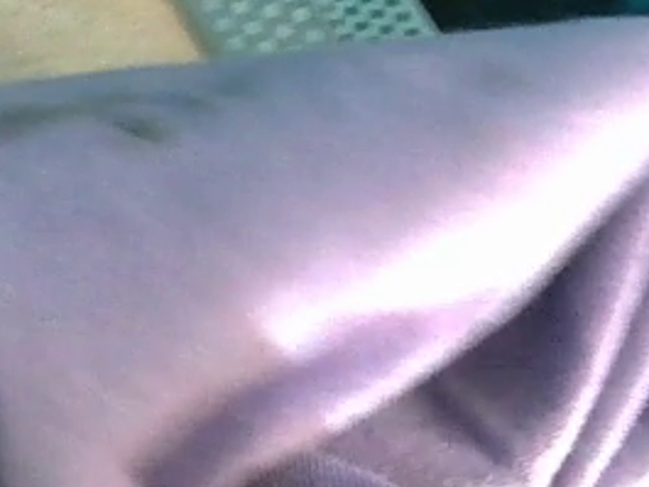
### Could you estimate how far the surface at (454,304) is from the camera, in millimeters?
105 mm

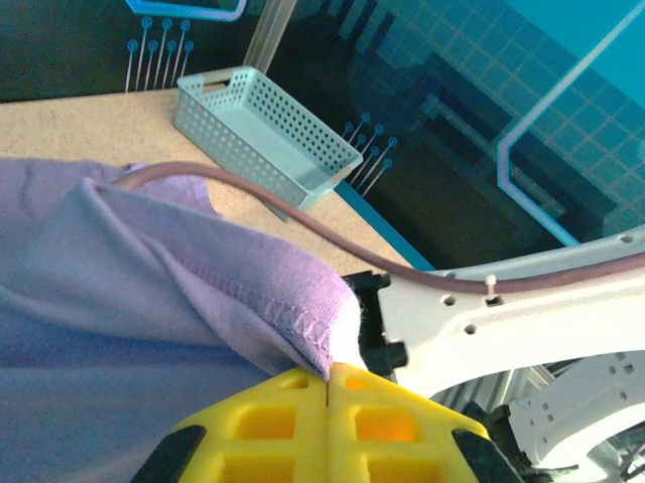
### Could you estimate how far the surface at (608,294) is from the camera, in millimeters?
195 mm

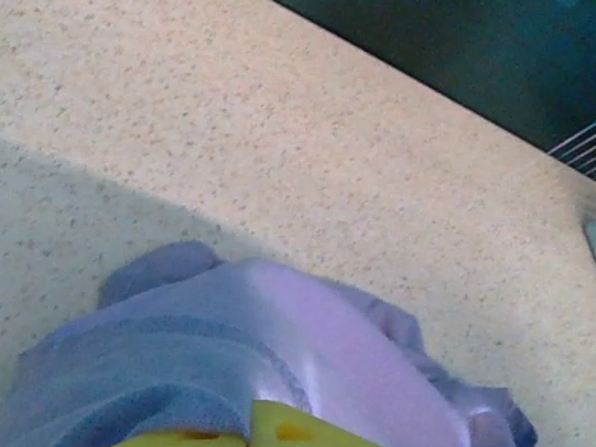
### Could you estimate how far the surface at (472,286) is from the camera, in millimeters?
533 mm

